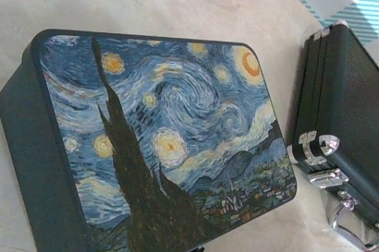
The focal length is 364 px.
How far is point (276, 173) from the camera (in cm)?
27.3
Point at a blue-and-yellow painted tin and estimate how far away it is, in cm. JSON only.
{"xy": [157, 151], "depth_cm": 20.2}
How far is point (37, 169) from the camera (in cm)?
18.9
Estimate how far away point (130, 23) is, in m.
0.307
